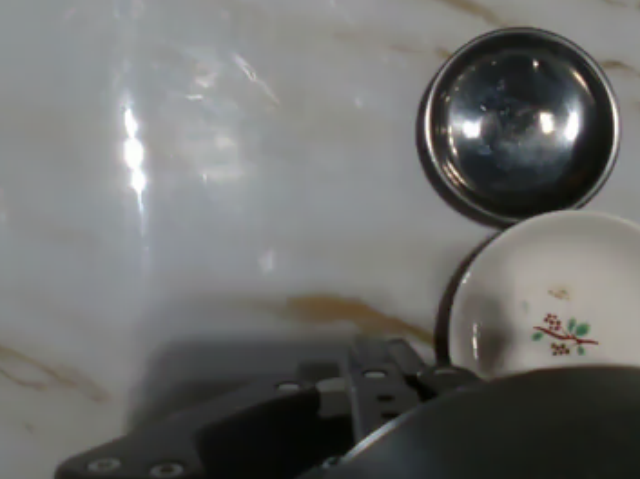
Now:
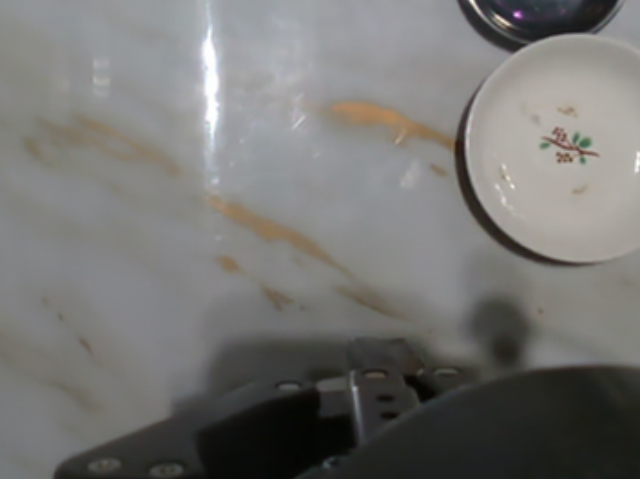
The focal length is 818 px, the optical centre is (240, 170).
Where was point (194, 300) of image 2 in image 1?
out of view
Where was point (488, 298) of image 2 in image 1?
out of view
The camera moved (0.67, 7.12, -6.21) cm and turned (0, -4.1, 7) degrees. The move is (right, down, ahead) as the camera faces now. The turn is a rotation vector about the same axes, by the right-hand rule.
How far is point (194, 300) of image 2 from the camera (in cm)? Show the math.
Same point in image 1: out of view, so can't triangulate
Estimated depth ≈ 38.4 cm
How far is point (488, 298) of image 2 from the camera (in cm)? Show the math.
Same point in image 1: out of view, so can't triangulate
Estimated depth ≈ 38.4 cm
